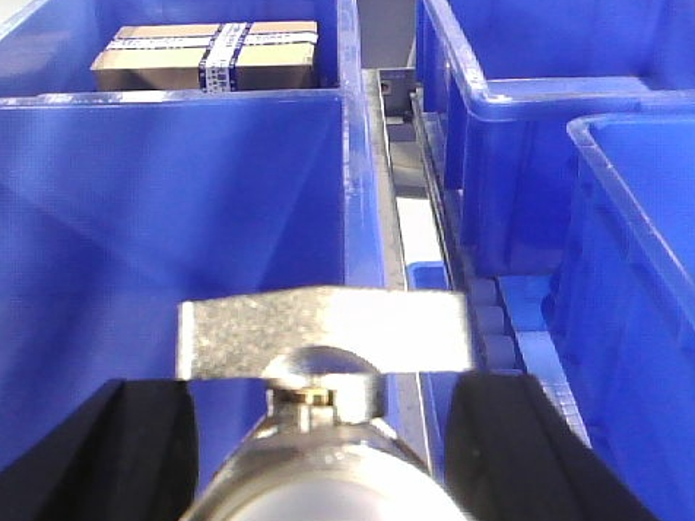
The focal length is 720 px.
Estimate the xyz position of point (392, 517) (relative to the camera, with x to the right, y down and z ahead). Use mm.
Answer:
(6, 33, 97)

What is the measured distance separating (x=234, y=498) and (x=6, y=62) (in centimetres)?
63.9

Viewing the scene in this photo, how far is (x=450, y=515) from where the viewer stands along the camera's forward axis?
97 millimetres

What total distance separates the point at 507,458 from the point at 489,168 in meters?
0.470

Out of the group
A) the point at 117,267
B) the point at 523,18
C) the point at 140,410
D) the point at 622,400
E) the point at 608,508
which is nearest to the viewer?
the point at 608,508

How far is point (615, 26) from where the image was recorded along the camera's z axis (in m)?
0.907

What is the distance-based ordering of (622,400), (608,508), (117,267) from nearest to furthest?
1. (608,508)
2. (622,400)
3. (117,267)

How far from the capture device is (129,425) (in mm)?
100

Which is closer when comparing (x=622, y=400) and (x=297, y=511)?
(x=297, y=511)

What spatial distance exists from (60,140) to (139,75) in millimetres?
235

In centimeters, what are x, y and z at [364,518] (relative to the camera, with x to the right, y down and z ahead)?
(0.2, 3.4, 9.7)

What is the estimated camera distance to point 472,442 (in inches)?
3.92

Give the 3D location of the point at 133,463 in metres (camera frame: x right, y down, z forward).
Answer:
(-0.028, 0.026, 0.094)

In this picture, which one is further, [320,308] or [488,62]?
[488,62]

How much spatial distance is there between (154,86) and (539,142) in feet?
1.309

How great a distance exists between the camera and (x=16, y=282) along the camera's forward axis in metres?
0.576

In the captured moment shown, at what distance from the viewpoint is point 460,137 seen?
620 millimetres

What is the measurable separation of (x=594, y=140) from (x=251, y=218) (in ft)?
0.806

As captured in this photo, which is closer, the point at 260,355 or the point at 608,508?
the point at 608,508

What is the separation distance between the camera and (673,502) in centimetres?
38.0

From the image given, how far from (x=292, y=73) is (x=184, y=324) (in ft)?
2.110

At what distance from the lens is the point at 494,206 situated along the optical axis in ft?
1.863

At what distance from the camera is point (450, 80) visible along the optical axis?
0.630 m
